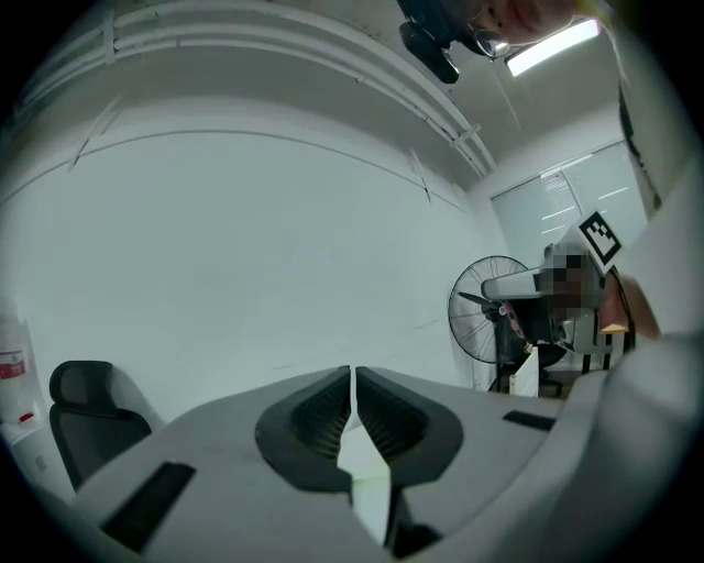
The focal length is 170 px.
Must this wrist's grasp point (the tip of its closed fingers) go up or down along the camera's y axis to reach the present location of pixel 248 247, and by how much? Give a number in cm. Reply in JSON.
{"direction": "up", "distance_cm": 18.1}

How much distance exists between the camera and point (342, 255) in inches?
29.04

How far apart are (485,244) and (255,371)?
9.289 ft

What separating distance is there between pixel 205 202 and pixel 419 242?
1.182 metres

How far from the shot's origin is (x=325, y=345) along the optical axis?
61.6cm

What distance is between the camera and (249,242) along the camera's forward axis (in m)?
0.547

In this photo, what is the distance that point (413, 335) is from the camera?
0.858m

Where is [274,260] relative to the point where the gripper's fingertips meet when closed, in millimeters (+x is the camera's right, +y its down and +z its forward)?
(-299, -139, 474)

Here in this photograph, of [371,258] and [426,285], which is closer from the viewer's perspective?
[371,258]

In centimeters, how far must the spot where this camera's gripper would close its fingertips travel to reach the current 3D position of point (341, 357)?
58.5

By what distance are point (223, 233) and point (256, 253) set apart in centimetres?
14.7

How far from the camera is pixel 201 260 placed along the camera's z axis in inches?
17.78

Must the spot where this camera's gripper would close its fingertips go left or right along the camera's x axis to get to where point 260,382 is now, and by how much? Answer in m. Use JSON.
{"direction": "left", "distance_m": 0.321}

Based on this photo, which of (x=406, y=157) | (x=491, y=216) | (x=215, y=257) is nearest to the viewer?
(x=215, y=257)

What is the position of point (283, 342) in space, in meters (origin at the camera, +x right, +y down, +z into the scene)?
(-0.244, 0.210, 0.543)

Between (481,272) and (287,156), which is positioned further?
(481,272)

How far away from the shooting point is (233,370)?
44.0cm

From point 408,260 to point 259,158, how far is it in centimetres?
96.5

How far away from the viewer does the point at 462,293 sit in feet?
3.551

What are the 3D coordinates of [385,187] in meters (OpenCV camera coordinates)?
(0.223, -0.648, 1.022)

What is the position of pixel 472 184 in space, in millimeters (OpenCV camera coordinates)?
(1890, -1563, 2057)

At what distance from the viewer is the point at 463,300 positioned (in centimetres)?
112.6

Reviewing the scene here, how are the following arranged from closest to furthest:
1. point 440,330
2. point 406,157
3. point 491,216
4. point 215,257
point 215,257
point 440,330
point 406,157
point 491,216

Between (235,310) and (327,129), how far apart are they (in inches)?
48.37

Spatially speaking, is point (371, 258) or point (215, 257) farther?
point (371, 258)

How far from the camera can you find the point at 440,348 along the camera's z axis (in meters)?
0.965

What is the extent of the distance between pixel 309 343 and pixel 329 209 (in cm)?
60.5
